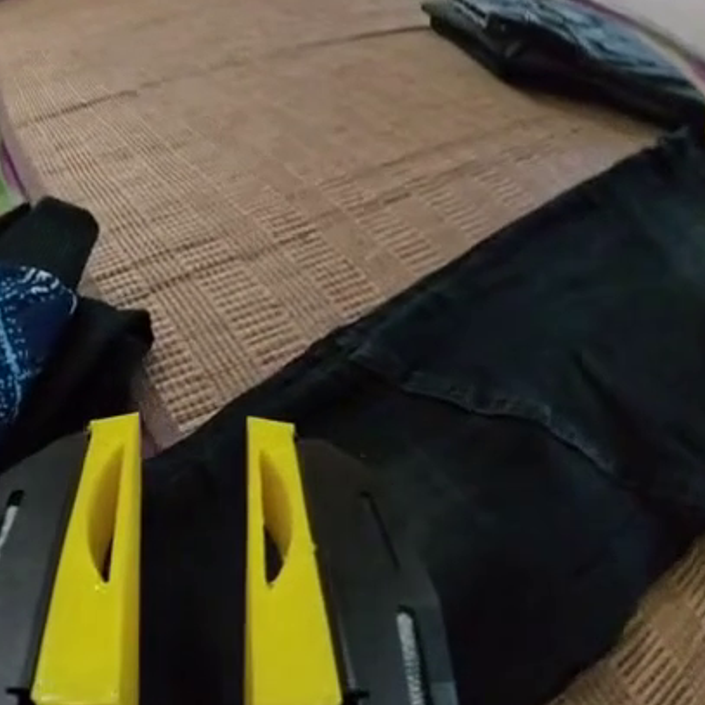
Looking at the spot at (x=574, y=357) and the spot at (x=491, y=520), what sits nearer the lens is the spot at (x=491, y=520).
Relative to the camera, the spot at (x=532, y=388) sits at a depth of 304mm.
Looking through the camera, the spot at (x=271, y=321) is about 325mm away.
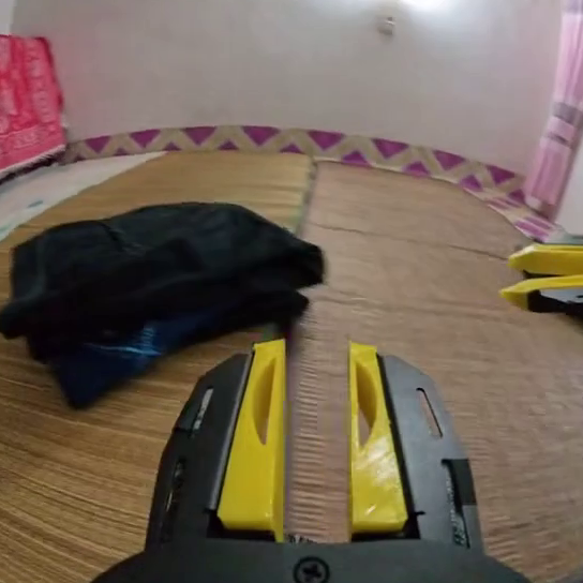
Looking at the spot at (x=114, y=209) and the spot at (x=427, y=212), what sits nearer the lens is the spot at (x=114, y=209).
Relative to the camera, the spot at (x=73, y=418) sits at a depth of 291mm.
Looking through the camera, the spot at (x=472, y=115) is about 1734mm away.
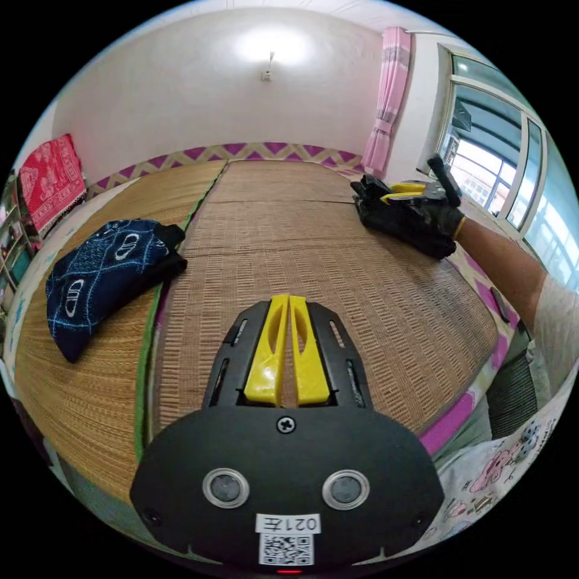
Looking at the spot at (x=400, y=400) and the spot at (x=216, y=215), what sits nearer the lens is the spot at (x=400, y=400).
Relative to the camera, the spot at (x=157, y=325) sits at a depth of 263mm.
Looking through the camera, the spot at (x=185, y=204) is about 593mm away.
